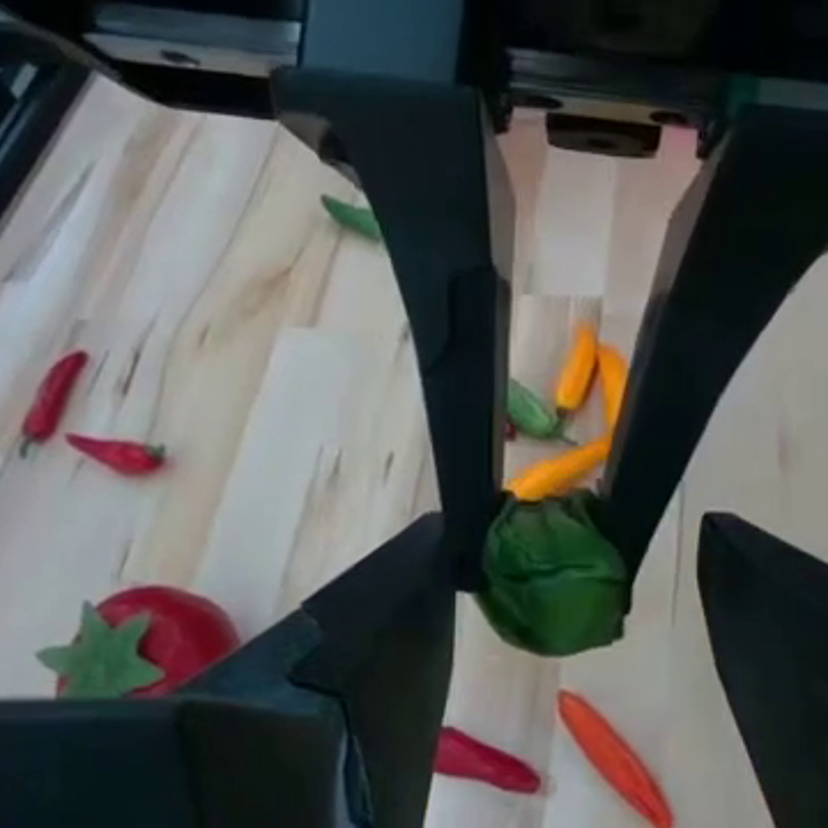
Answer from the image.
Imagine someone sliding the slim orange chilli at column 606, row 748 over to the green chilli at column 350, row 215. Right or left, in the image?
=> left
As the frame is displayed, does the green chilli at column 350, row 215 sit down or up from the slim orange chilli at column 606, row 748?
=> up
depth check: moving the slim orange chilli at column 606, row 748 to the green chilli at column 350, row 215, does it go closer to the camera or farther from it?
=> farther
